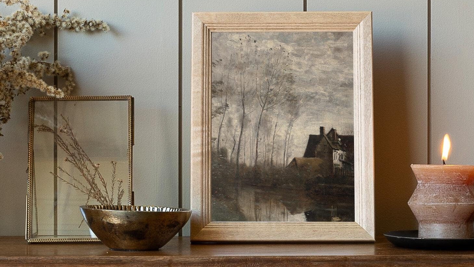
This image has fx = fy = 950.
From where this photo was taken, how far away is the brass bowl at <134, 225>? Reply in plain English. The distance from the camera to the brass bowl at <134, 225> is 95.5 cm.
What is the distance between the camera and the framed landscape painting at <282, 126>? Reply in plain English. The z-distance from the camera to the framed landscape painting at <282, 126> is 106.9 cm.
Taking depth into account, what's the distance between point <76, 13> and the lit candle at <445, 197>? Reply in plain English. The Euclidean distance from point <76, 13> to the lit candle at <445, 197> measures 48.7 cm.
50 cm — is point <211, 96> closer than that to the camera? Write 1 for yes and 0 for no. 0
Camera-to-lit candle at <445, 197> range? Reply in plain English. The distance between the lens and the lit candle at <445, 197> is 99.2 cm.
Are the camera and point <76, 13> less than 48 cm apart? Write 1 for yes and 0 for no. 0
